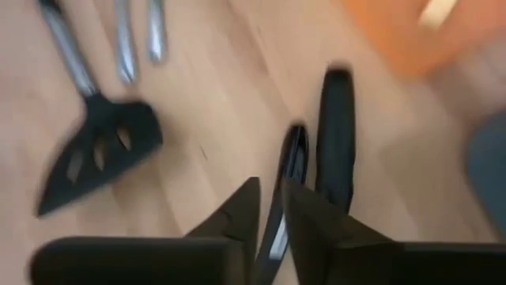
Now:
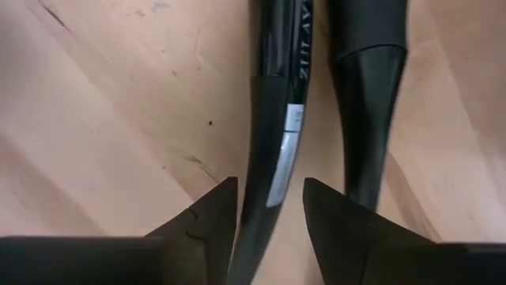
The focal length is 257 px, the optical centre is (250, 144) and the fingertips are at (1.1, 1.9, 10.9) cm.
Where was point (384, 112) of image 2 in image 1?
[344, 202]
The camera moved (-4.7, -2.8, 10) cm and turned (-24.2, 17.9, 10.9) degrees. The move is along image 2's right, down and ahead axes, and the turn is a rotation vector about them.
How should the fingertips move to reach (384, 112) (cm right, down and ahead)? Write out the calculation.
Same point in image 1: (344, 202)
Lens distortion: small
Corrected for the turn = (344, 202) rotated by (24.2, -17.9, -10.9) degrees = (258, 81)
Disparity in x = 258 - 384 = -126 px
Pixels from centre = 258 - 250 = 8 px
Depth = (focal length · move right - pixels from centre · move ahead) / disparity = (257 · (-4.7) - 8 · 10) / (-126) = (-1207.9 - 80) / (-126) = -1287.9 / (-126) = 10.2 cm
Right of the camera = (x - centre x) · depth / focal length = (384 - 250) · 10.2 / 257 = 5.3 cm
Down from the camera = (y - centre y) · depth / focal length = (112 - 144) · 10.2 / 257 = -1.3 cm
Offset = (right, down, depth) - fingertips = (5.3, -1.3, 10.2) - (1.1, 1.9, 10.9) = (4.2, -3.2, -0.7) cm
Between the fingers? no
